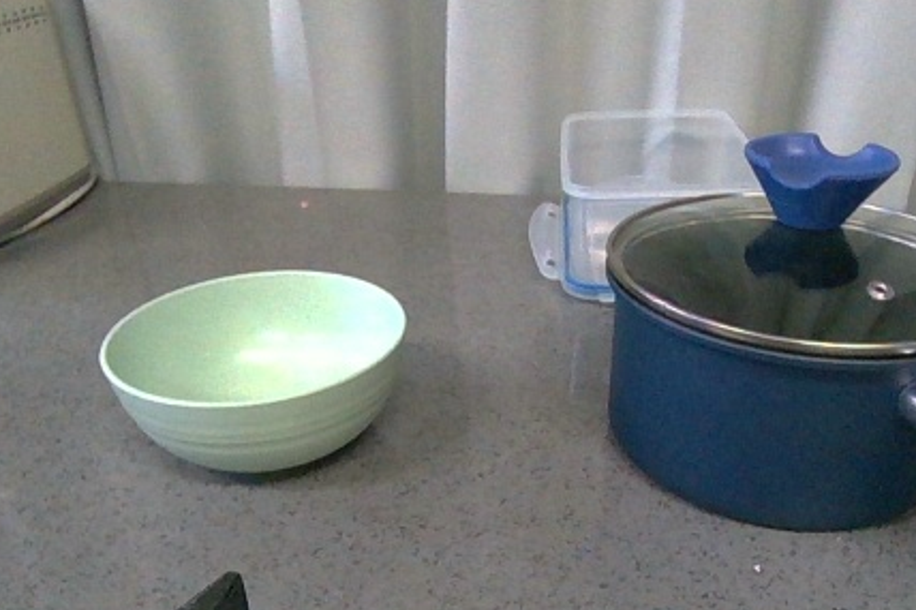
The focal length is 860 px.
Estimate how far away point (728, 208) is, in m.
0.42
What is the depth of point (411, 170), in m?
0.77
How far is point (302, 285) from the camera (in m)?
0.44
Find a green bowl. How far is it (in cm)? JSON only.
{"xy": [245, 373], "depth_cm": 43.8}
